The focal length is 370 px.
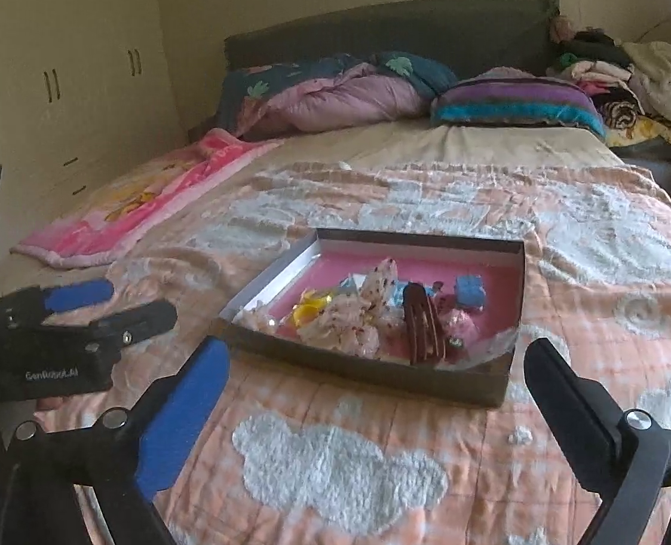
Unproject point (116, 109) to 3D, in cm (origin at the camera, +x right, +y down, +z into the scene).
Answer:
(-165.7, -114.1, 216.2)

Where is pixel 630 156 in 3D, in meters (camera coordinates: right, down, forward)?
(1.244, -0.471, 1.129)

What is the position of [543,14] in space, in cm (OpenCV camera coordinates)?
(111.4, -141.3, 139.9)

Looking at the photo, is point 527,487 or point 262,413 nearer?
point 527,487

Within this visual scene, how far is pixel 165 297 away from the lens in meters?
0.51

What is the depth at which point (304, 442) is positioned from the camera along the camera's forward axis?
28.6 centimetres

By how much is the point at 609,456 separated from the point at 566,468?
21.4cm

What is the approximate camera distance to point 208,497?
0.25m

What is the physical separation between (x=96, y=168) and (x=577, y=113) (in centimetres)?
277.2

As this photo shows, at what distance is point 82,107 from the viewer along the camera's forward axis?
6.189ft

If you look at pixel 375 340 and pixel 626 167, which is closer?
pixel 375 340

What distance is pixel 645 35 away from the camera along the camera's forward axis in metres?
1.20

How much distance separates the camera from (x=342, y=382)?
0.33m

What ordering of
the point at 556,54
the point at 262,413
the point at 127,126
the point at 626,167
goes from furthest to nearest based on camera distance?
1. the point at 127,126
2. the point at 556,54
3. the point at 626,167
4. the point at 262,413

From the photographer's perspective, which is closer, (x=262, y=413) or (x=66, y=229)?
(x=262, y=413)

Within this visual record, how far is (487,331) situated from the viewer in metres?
0.34

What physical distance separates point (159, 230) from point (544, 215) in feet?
2.56

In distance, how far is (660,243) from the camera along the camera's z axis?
38.0 centimetres

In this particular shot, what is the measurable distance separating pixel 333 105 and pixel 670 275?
129.0 centimetres

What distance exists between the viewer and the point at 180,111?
2687mm

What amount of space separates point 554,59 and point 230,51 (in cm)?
212.3

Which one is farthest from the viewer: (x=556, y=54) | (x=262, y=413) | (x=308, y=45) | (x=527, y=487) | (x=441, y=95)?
(x=308, y=45)

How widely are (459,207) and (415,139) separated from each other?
1.836 ft
